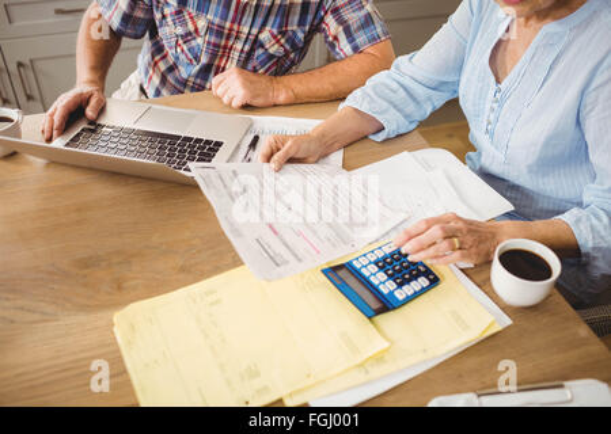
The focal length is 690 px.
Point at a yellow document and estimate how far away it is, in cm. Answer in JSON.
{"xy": [242, 339], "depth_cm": 73.9}
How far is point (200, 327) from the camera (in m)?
0.75
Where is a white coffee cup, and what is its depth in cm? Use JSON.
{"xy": [517, 284], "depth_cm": 75.1}
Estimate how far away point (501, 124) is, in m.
1.01
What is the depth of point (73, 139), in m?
1.01
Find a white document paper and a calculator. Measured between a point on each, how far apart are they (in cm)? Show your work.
White document paper: at (293, 214), depth ≈ 87.2 cm
Calculator: at (380, 280), depth ≈ 78.5 cm
Offset in the image plane ≈ 12.5 cm
Depth offset = 87.2 − 78.5 = 8.7 cm
Straight-line distance = √(offset in the image plane² + depth offset²) = √(12.5² + 8.7²) = 15.2 cm
